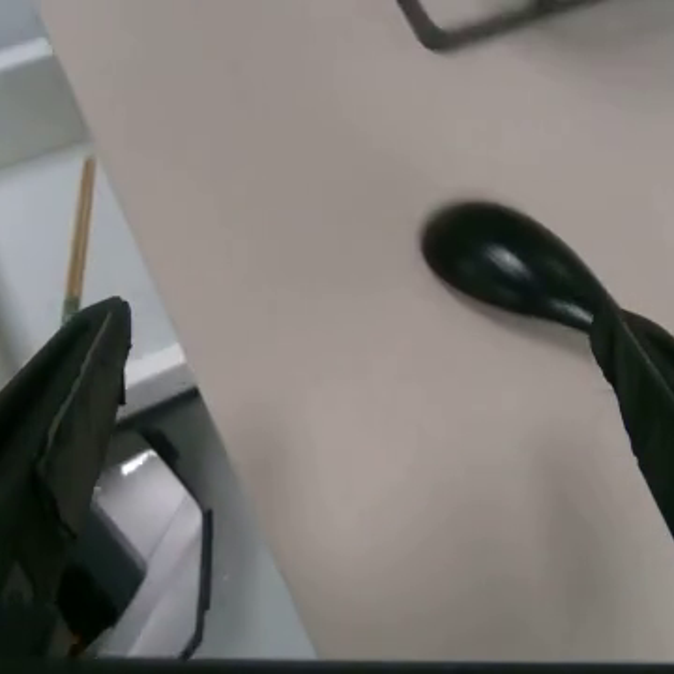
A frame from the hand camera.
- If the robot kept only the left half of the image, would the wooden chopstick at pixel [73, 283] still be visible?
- Yes.
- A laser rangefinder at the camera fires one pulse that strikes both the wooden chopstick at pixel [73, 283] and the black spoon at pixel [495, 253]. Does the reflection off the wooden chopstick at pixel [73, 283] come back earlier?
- No.
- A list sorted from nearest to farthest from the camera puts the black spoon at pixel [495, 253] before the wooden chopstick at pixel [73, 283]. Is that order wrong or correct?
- Correct.
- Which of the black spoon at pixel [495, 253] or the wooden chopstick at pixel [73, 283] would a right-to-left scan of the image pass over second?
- The wooden chopstick.
